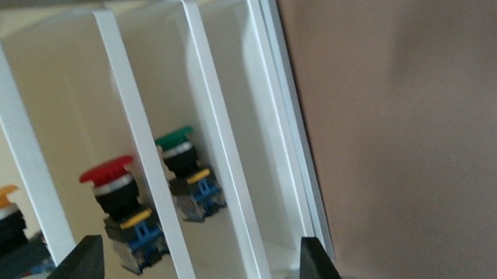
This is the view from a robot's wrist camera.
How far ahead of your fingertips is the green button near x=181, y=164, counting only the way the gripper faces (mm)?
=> 121 millimetres
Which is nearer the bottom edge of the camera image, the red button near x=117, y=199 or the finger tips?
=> the finger tips
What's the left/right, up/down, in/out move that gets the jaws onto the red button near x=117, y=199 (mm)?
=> 62 millimetres left, 8 millimetres up, 66 millimetres forward
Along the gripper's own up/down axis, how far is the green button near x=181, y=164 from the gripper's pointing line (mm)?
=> 22 millimetres up
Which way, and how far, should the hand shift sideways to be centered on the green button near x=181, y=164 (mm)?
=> 25 millimetres left
